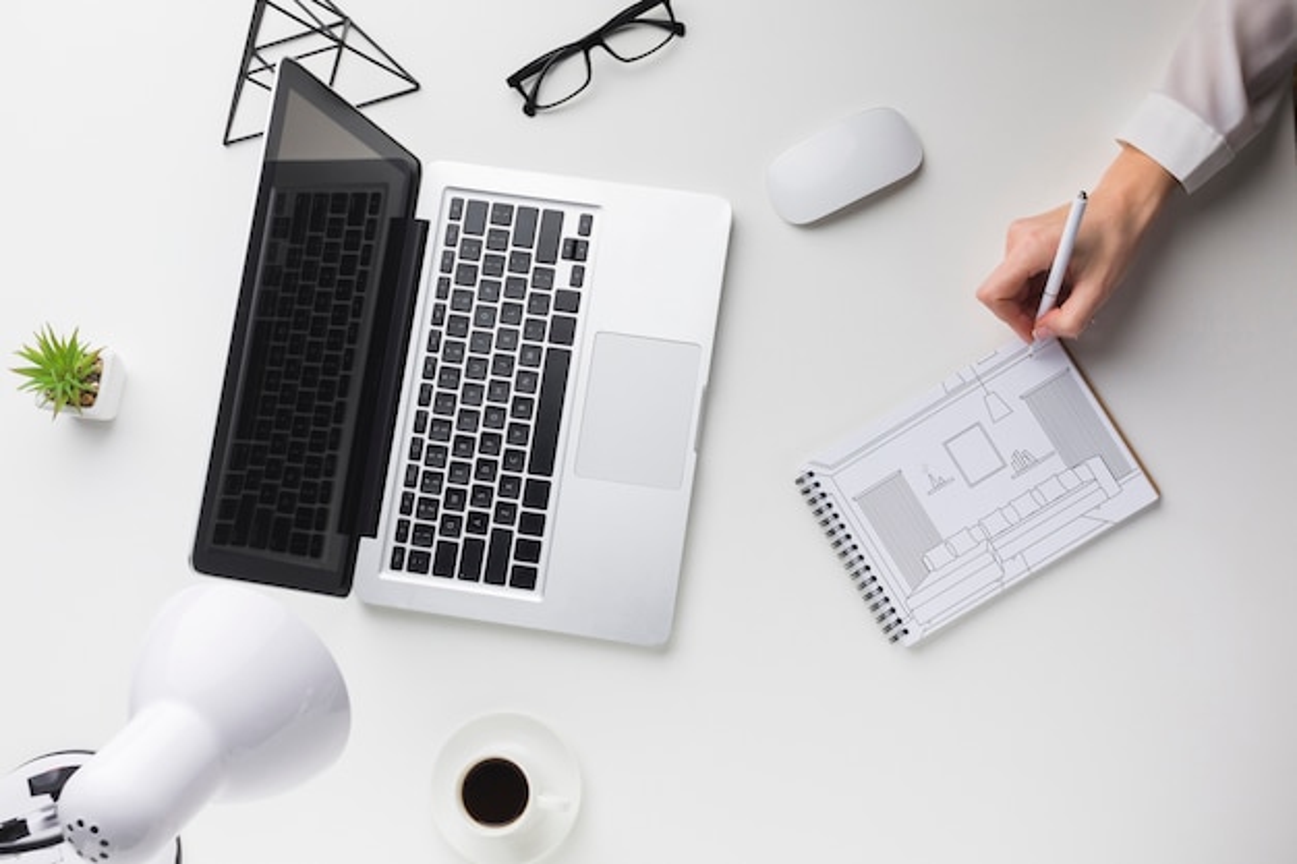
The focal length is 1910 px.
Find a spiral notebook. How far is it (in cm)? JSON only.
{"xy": [972, 487], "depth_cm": 132.2}
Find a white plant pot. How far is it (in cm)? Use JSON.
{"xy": [102, 396], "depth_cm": 135.1}
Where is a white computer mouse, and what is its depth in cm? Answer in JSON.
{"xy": [844, 164], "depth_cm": 133.0}
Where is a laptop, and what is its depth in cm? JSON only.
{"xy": [463, 384], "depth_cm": 133.3}
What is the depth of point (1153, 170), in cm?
129.7
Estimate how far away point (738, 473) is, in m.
1.336
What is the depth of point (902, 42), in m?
1.341
